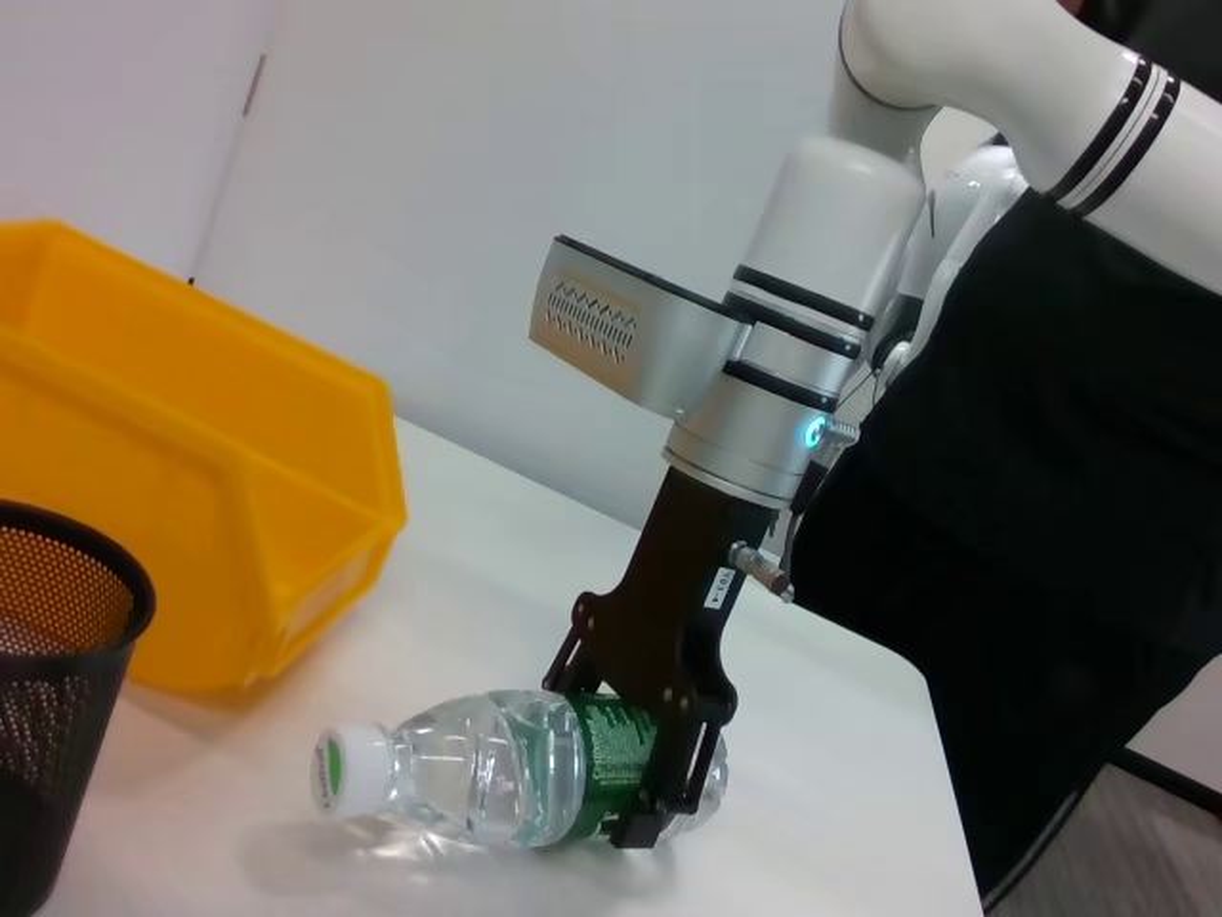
To grasp the green-labelled bottle, the gripper must open about 56 millimetres.
Taking its longest dimension, the green-labelled bottle measures about 130 millimetres.
From where the picture was taken, the green-labelled bottle is about 441 millimetres away.
The white table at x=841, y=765 lies at roughly 647 millimetres from the camera.
